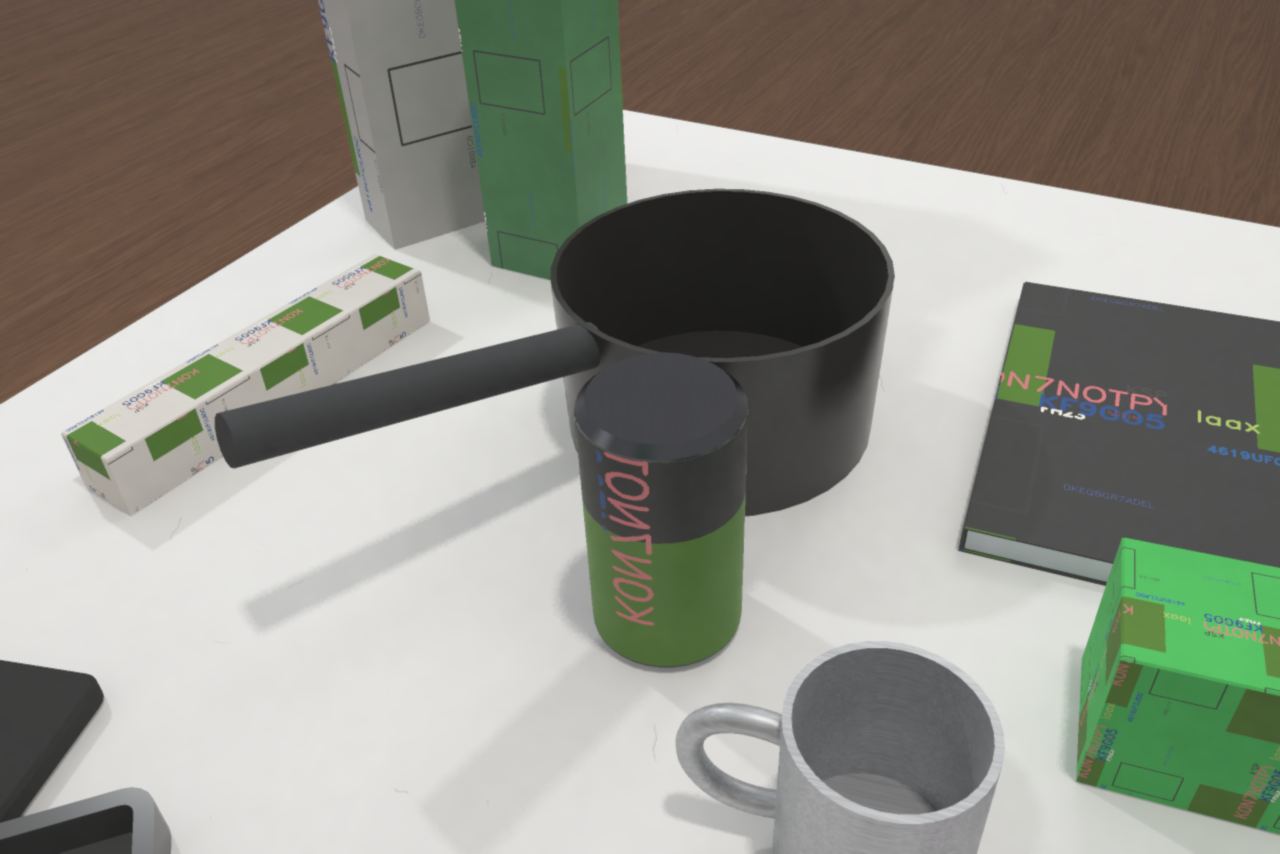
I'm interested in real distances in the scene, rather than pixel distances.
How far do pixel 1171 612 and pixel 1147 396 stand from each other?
8.78 inches

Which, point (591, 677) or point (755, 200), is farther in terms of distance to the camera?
point (755, 200)

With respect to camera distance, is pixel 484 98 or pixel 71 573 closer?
pixel 71 573

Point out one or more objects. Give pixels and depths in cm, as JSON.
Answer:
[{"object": "can", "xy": [664, 505], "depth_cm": 39.6}, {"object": "mug", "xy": [867, 752], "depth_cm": 40.1}]

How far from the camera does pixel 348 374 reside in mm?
639

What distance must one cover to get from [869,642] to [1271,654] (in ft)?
0.441

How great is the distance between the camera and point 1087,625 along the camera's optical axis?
46.8cm

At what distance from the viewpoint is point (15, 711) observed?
438 millimetres

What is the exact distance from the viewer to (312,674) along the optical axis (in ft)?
1.516

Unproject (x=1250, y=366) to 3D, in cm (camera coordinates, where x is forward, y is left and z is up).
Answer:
(58.6, -33.3, 3.3)

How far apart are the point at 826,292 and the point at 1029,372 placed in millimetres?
119

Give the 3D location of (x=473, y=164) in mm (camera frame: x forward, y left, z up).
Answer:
(757, 117, 185)

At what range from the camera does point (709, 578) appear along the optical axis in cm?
42.6

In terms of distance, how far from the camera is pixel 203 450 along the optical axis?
1.869 ft

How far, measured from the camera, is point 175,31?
3130 millimetres

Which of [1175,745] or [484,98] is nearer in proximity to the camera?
[1175,745]

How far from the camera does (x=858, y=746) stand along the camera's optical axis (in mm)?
399

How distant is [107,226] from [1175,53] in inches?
99.49
